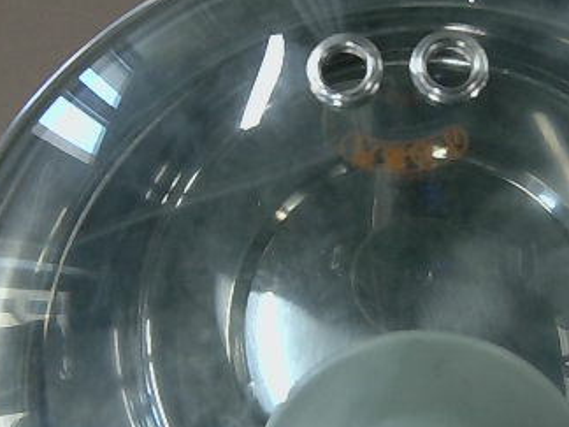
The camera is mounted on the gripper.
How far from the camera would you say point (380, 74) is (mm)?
Around 206mm.

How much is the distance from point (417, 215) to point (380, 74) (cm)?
Around 6.6cm.

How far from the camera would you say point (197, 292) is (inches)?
Around 10.2in.

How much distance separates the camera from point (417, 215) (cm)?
Around 25.8cm.

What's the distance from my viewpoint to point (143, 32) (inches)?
Around 7.4in.

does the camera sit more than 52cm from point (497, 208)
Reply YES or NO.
NO.

